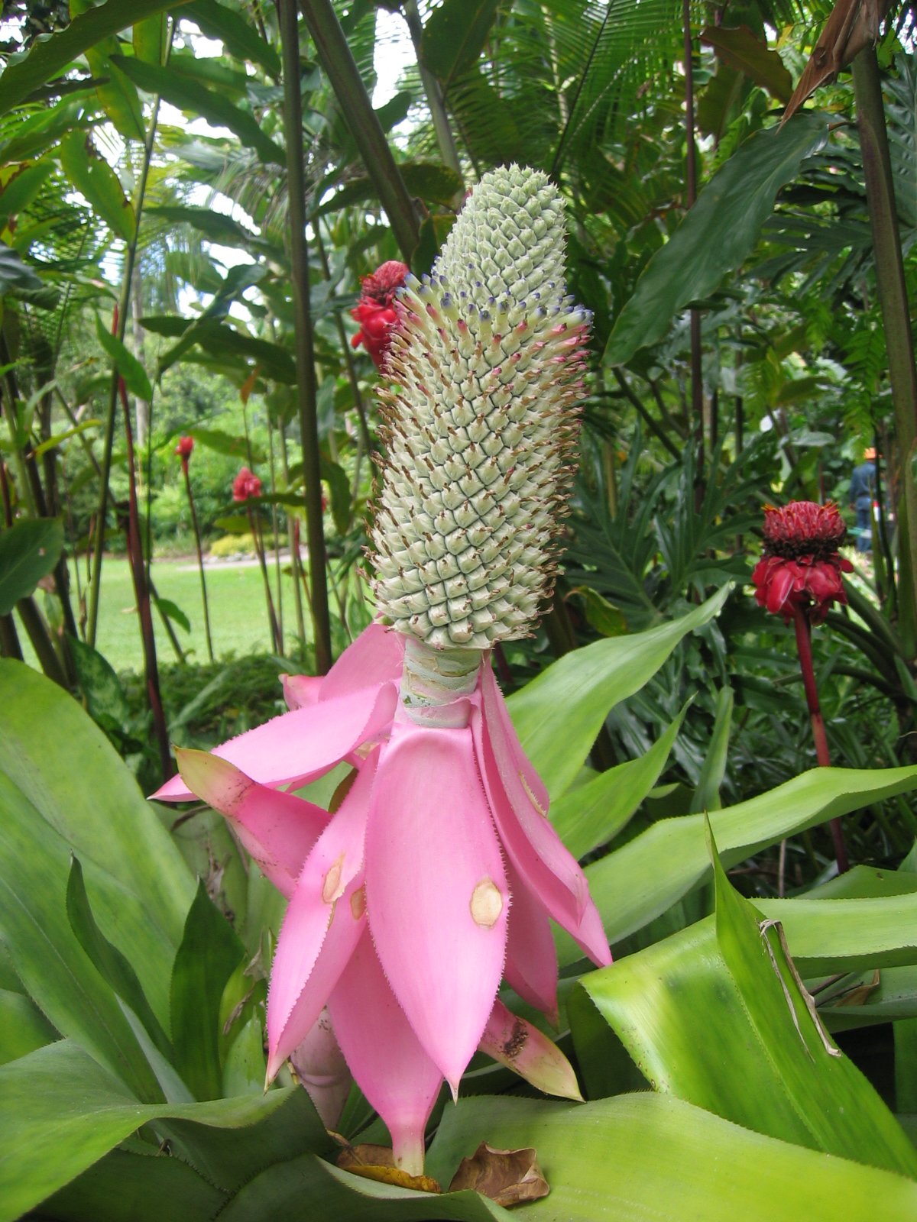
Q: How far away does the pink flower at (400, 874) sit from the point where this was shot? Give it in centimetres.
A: 42.2 cm
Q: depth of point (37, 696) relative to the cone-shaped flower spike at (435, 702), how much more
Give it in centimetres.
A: 17.3 cm
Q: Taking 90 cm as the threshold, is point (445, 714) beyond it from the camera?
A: no
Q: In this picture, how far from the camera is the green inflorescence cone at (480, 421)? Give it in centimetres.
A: 45.6 cm
